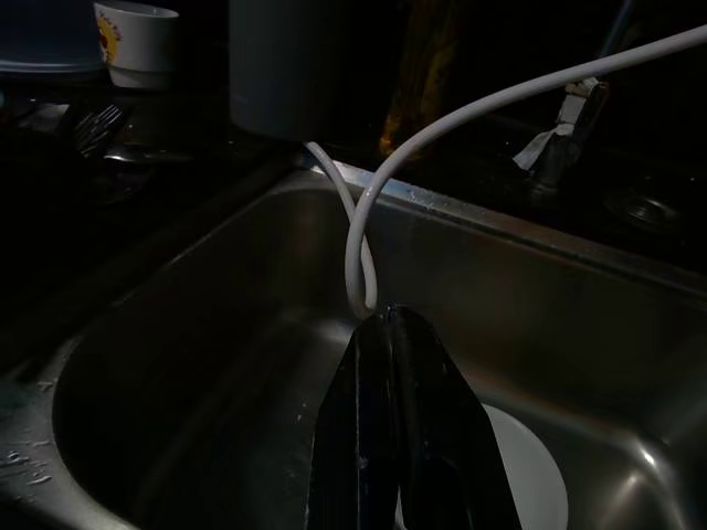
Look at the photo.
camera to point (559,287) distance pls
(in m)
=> roughly 0.428m
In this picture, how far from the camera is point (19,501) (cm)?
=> roughly 16.2cm
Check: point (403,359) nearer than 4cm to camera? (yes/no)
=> no
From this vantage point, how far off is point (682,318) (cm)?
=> roughly 40.0cm
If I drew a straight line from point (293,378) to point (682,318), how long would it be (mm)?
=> roughly 375mm
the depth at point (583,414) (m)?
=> roughly 0.474m
